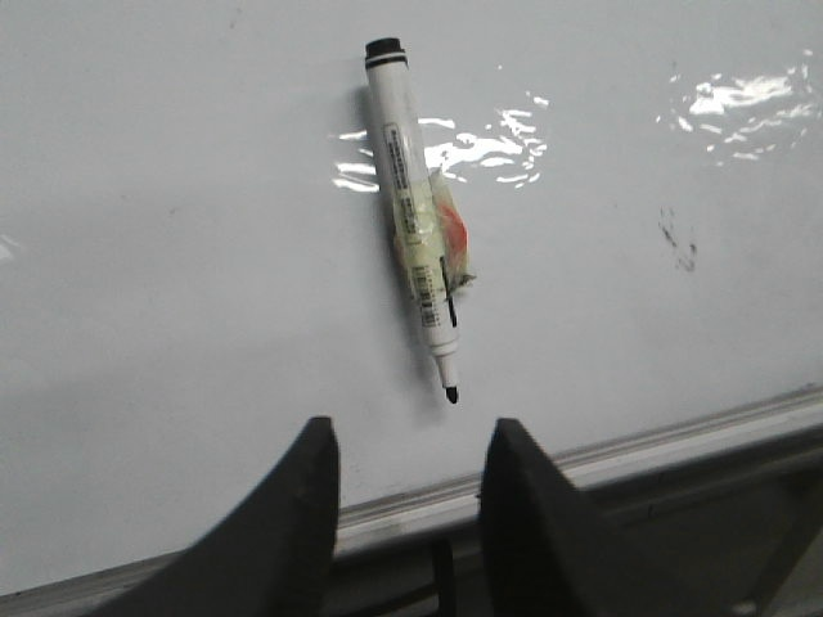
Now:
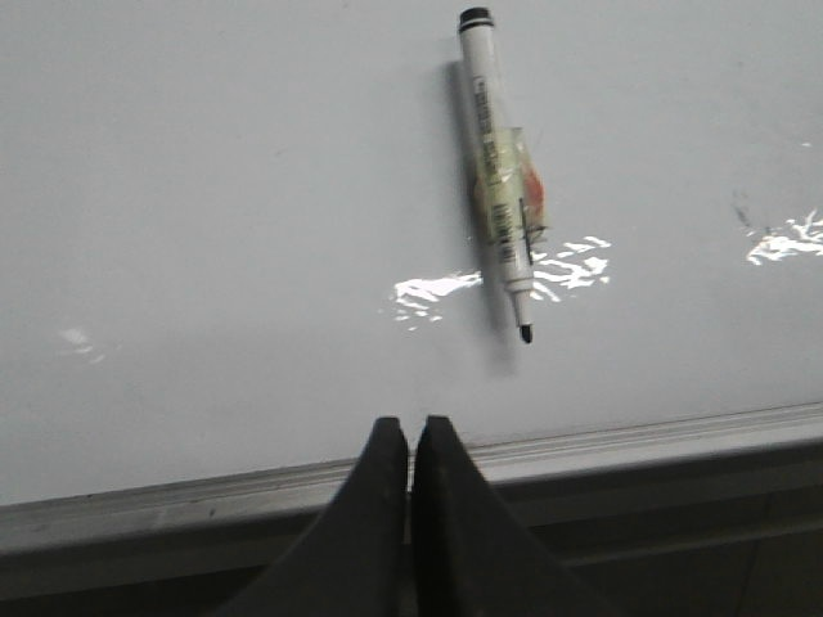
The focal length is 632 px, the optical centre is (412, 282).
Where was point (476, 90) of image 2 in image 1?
[389, 139]
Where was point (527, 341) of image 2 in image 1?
[453, 401]
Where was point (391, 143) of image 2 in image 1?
[295, 190]
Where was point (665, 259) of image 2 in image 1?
[592, 289]
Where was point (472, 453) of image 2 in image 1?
[405, 500]
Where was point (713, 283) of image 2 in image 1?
[638, 309]
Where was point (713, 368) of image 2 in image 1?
[636, 391]
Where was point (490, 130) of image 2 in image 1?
[406, 185]
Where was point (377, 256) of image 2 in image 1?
[290, 317]
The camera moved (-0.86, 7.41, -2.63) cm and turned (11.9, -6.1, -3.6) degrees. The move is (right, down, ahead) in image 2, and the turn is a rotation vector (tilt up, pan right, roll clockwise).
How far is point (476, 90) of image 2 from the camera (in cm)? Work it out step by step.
In image 1: (389, 139)
Lens distortion: small
With the camera's turn undone = (389, 139) rotated by (-11.9, 6.1, 3.6) degrees = (461, 273)
Shift in y = 273 - 90 = 183 px
Pixels from centre = 273 - 282 = -9 px
Depth = (focal length * move down - pixels from centre * move ahead) / shift = (632 * 7.41 - (-9) * (-2.63)) / 183 = (4683.12 - 23.67) / 183 = 4659.45 / 183 = 25.5 cm
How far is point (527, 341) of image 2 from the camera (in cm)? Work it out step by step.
In image 1: (453, 401)
Lens distortion: small
With the camera's turn undone = (453, 401) rotated by (-11.9, 6.1, 3.6) degrees = (514, 552)
Shift in y = 552 - 341 = 211 px
Pixels from centre = 552 - 282 = 270 px
Depth = (focal length * move down - pixels from centre * move ahead) / shift = (632 * 7.41 - 270 * (-2.63)) / 211 = (4683.12 - (-710.1)) / 211 = 5393.22 / 211 = 25.6 cm
